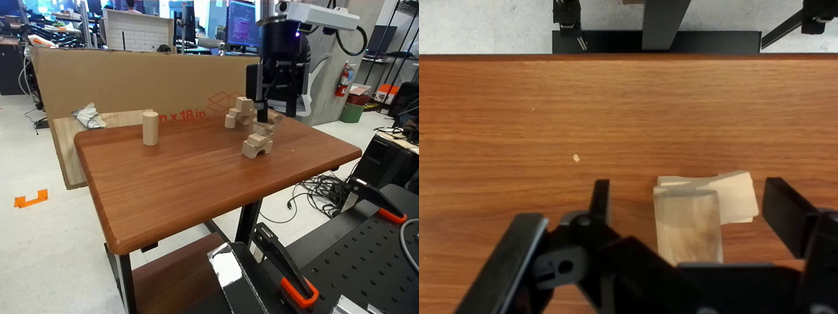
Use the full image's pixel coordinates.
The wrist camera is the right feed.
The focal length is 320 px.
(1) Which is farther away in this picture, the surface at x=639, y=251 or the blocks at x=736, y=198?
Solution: The blocks at x=736, y=198.
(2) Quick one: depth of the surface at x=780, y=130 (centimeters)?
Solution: Approx. 24.7 centimeters.
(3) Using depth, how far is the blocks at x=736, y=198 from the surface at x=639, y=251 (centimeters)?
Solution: Approx. 12.8 centimeters.
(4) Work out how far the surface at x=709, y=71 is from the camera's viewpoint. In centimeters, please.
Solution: Approx. 24.2 centimeters.
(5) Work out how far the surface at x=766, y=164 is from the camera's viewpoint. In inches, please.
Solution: Approx. 9.9 inches.
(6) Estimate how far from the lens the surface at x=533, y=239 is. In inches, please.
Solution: Approx. 4.1 inches.
